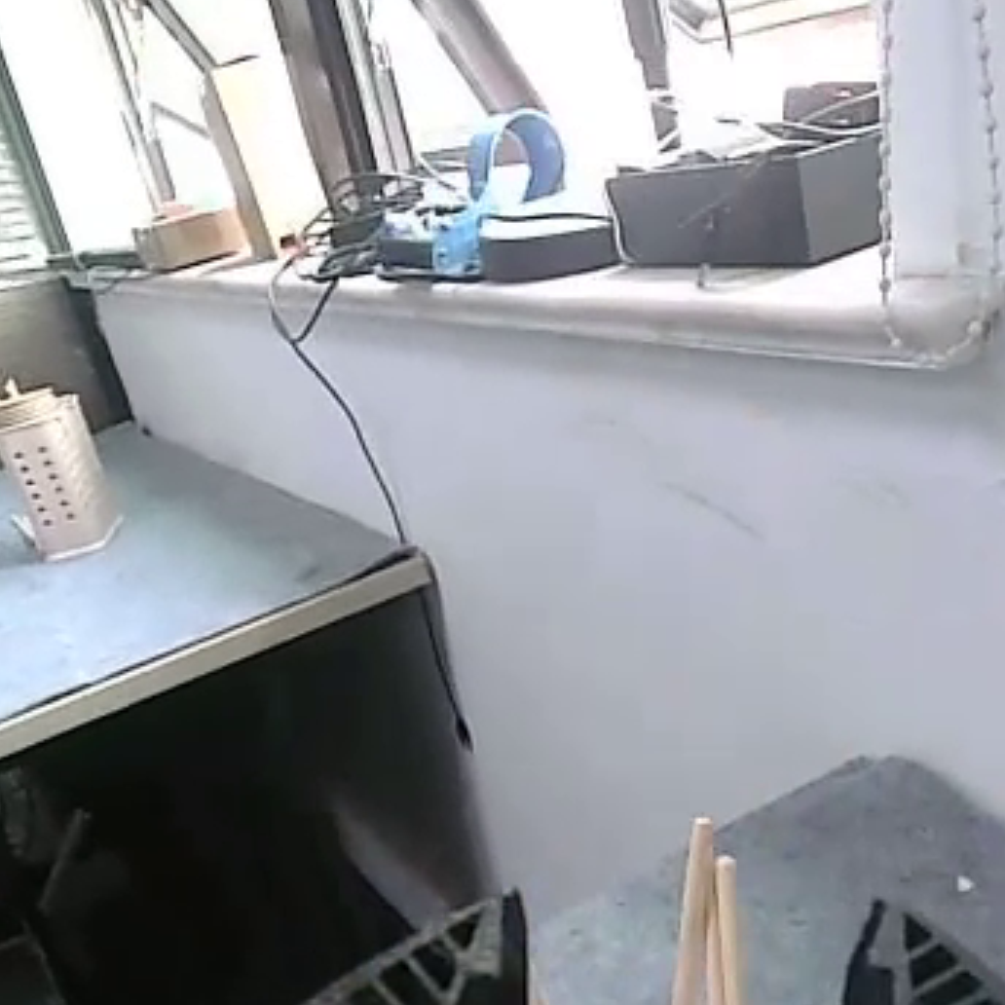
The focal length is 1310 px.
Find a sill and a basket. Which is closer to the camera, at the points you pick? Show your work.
Sill: at (801, 314), depth ≈ 59.9 cm
Basket: at (42, 436), depth ≈ 150.5 cm
Depths: 59.9 < 150.5
Answer: sill
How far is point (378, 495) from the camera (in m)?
1.257
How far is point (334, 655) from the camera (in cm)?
149.7
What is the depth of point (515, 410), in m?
0.935
